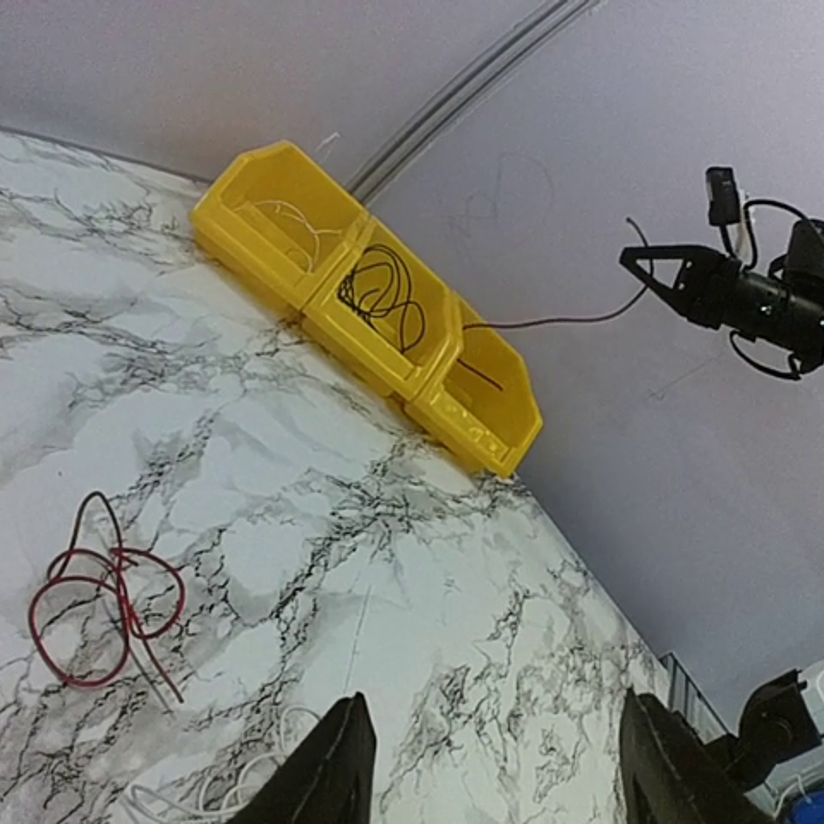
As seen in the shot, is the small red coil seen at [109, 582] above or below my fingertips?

The small red coil seen at [109, 582] appears above the fingertips in the shot.

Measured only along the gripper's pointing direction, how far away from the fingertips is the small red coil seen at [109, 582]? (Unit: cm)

Looks like 9.2 cm.

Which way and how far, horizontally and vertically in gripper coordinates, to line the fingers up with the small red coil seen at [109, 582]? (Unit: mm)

You'd move 162 mm left and 58 mm down.

